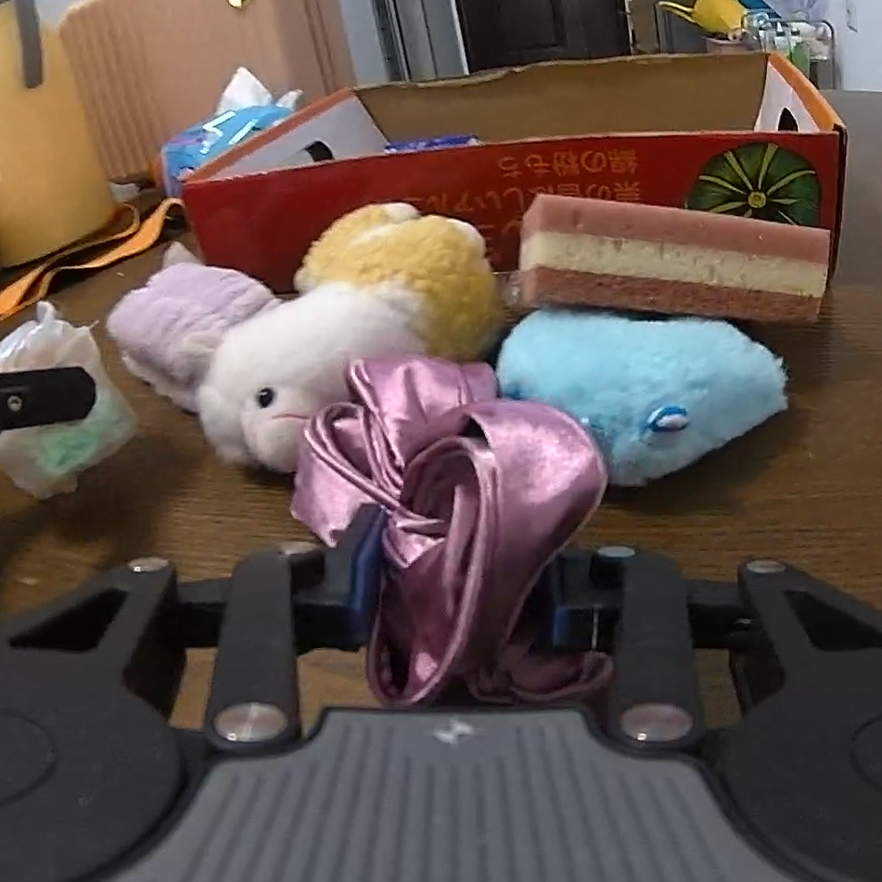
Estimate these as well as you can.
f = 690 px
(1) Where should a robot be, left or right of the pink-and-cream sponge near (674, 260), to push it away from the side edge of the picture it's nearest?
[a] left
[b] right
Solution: [b] right
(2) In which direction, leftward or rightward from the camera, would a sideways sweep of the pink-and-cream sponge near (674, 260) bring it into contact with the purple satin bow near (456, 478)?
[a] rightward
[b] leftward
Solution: [b] leftward
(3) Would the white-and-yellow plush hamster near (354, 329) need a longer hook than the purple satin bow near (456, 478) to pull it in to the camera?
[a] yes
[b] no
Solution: [a] yes
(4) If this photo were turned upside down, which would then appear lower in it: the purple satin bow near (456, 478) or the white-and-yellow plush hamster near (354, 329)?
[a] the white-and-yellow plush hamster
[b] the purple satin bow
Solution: [a] the white-and-yellow plush hamster
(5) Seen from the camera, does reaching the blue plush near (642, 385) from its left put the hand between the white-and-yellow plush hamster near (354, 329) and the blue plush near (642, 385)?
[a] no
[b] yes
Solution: [b] yes
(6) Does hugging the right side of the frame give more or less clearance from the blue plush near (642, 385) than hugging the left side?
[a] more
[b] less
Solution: [b] less
